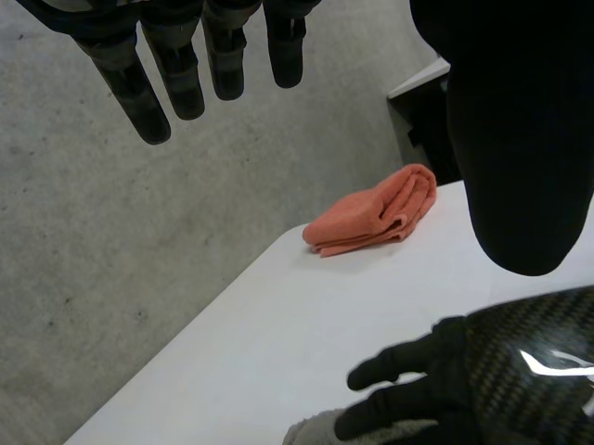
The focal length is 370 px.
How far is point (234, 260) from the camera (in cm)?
82.4
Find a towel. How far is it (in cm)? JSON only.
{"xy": [382, 213], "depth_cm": 57.9}
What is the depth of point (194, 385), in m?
0.489
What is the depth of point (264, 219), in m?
0.923
